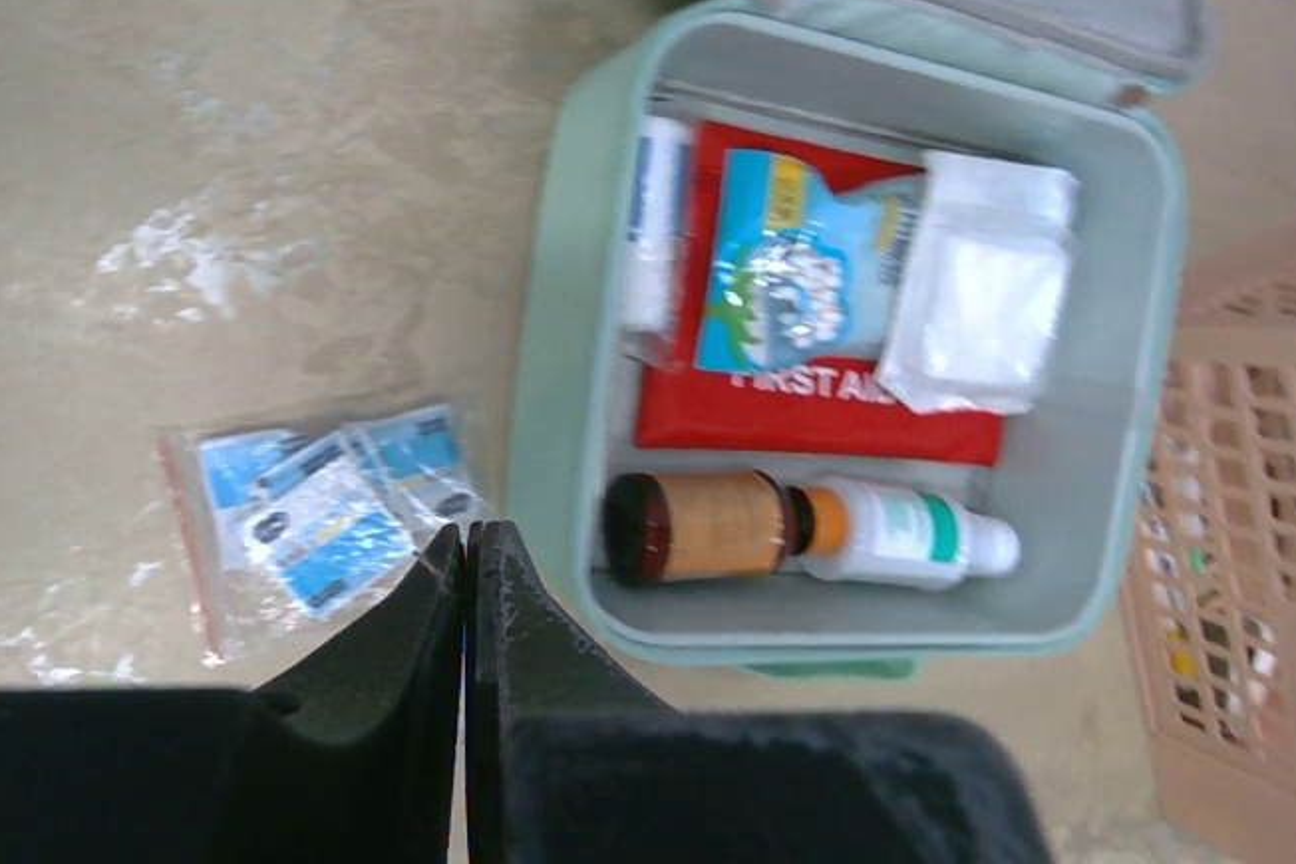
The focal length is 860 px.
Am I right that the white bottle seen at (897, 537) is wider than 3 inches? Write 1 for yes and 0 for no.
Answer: 0
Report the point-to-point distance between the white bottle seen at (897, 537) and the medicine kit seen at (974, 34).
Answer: 7.8 inches
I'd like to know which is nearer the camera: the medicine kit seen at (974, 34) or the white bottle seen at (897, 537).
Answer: the medicine kit
